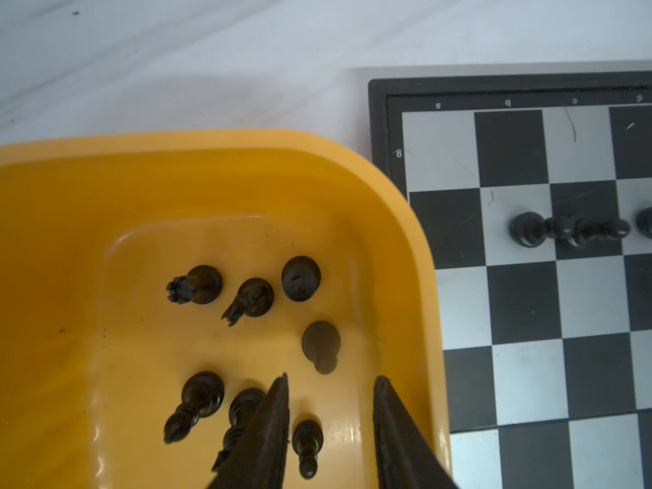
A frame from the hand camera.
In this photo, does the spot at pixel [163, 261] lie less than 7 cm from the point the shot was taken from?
nope

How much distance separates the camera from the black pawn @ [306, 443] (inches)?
5.2 in.

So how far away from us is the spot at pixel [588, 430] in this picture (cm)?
The spot at pixel [588, 430] sits about 13.2 cm away.

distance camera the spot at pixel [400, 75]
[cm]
That's 15.1 cm.

